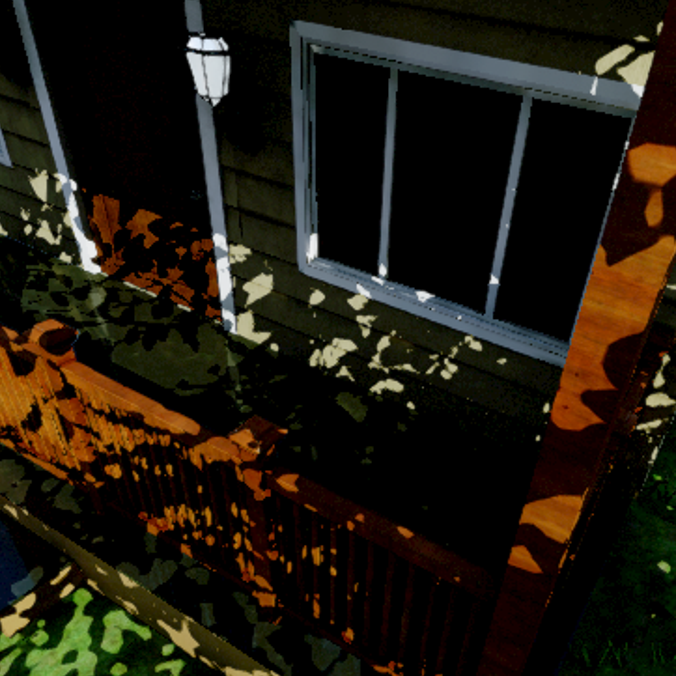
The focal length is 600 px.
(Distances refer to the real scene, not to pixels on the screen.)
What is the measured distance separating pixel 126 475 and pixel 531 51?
104 inches

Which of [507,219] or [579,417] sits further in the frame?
[507,219]

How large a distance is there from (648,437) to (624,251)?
244cm

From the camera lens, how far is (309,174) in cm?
385

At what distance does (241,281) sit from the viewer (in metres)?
4.61

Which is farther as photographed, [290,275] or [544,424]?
[290,275]

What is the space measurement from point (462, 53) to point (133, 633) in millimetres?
3255

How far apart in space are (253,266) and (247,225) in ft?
0.93

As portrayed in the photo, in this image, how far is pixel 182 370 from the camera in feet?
14.5

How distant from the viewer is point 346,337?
418 centimetres

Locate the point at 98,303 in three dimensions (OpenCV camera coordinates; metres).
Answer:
(-1.86, -0.22, 5.23)

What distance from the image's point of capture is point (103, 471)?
9.84 ft

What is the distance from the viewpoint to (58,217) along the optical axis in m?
5.68

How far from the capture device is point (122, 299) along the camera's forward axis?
17.4ft

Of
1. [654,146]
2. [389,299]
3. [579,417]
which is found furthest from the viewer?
[389,299]

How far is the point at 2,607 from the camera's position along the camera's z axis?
2969mm

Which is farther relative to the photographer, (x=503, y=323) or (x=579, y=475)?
(x=503, y=323)

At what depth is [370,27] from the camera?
3242mm

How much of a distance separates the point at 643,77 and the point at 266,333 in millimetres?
2993

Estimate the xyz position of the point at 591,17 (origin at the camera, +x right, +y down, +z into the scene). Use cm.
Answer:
(107, -131, 259)

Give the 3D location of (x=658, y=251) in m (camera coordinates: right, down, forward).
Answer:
(0.57, -0.15, 1.03)

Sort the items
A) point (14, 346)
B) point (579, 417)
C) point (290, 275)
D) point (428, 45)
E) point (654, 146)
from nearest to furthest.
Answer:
point (654, 146)
point (579, 417)
point (14, 346)
point (428, 45)
point (290, 275)

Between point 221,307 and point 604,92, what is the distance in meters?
3.19
